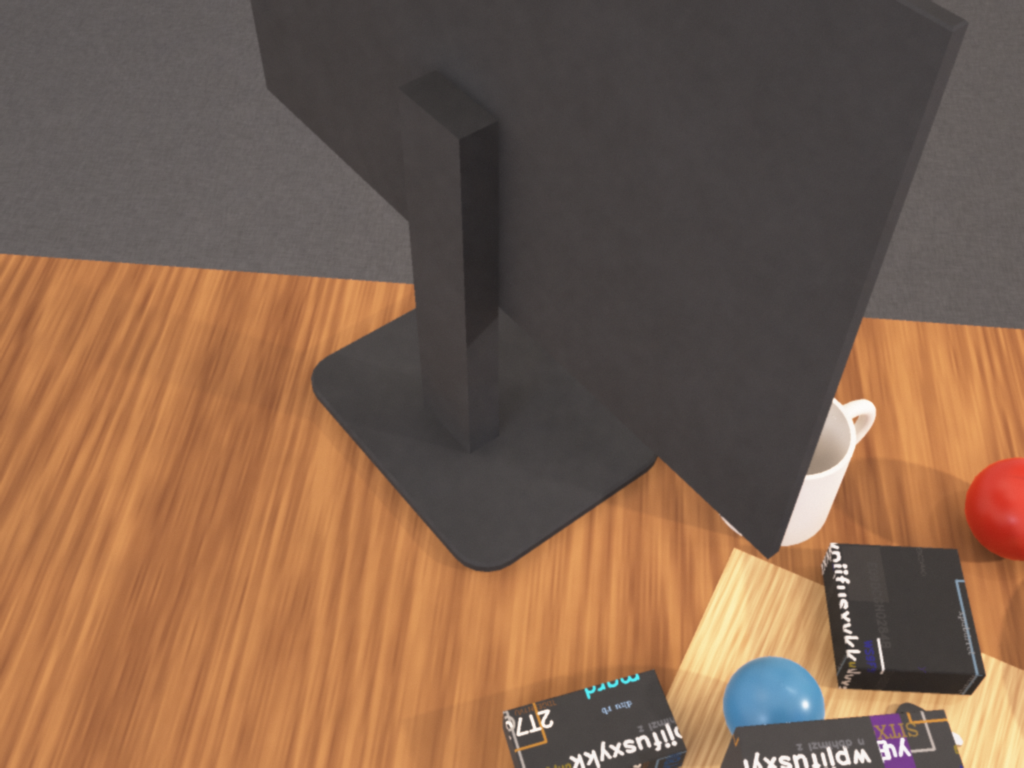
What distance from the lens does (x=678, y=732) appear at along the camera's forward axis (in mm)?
642

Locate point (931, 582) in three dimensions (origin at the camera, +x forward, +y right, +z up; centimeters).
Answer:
(70.1, 25.8, -12.2)

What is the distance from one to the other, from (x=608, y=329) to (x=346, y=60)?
0.249 metres

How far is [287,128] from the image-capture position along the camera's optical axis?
7.507ft

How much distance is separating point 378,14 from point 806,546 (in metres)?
0.429

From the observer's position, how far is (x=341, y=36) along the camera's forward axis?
690 mm

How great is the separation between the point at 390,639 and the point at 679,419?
24.4cm

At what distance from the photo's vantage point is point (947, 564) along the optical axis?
2.327 feet

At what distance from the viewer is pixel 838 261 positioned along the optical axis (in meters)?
0.435

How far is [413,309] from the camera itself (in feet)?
2.856

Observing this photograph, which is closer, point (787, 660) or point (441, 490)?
point (787, 660)

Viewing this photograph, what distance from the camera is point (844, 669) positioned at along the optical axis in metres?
0.675

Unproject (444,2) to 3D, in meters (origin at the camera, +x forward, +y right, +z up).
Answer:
(0.575, -0.034, 0.193)

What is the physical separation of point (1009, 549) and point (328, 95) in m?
0.525

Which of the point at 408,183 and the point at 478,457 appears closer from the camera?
the point at 408,183

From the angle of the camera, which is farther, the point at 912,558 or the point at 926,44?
the point at 912,558

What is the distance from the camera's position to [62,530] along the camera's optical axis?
75.4 cm

